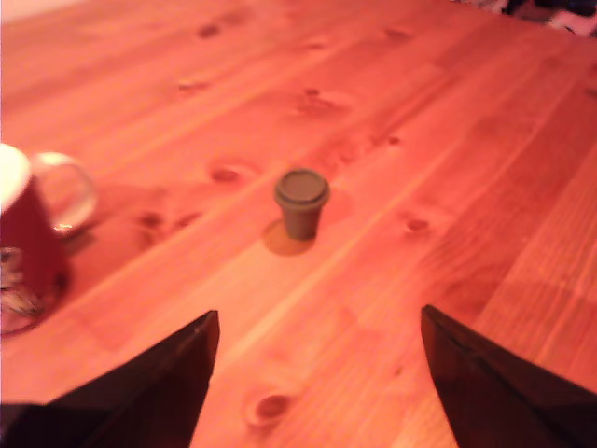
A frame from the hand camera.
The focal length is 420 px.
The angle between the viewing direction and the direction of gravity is 44 degrees.
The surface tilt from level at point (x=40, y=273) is 83 degrees.
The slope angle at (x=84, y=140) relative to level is 0 degrees.
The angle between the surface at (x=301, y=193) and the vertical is 88 degrees.
